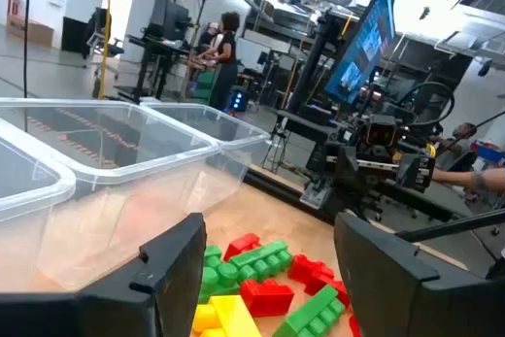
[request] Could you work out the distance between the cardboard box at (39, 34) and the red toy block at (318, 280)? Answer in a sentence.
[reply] I get 543.5cm.
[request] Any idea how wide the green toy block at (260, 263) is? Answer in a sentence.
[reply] I'd say 4.2cm.
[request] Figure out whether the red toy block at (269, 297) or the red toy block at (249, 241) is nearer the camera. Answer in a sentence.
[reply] The red toy block at (269, 297) is nearer.
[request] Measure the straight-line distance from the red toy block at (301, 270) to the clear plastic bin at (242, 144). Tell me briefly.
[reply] About 22.7cm.
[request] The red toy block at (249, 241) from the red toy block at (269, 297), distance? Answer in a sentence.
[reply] They're about 10.6cm apart.
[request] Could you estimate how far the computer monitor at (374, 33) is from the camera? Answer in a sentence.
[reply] It's about 123.8cm away.
